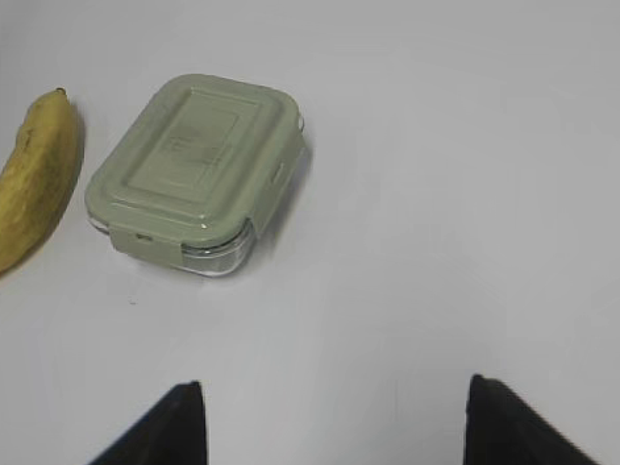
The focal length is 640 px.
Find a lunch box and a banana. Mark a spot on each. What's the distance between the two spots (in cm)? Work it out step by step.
Lunch box: pixel (198, 174), depth ≈ 39.2 cm
Banana: pixel (8, 198), depth ≈ 41.0 cm
Offset in the image plane ≈ 12.3 cm
Depth offset = 41.0 − 39.2 = 1.8 cm
Distance = √(offset in the image plane² + depth offset²) = √(12.3² + 1.8²) = 12.4 cm
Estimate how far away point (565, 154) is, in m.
0.484
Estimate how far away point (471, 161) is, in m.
0.481
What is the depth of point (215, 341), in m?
0.396
